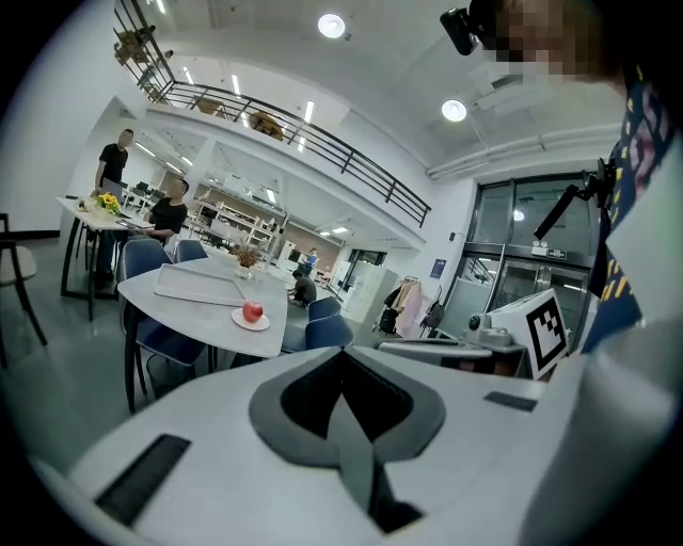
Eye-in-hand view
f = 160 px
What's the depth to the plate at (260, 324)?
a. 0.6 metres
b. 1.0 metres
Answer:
a
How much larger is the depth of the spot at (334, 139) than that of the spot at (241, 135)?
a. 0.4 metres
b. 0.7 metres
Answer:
b
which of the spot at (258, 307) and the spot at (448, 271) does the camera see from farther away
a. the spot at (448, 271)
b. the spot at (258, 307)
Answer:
a
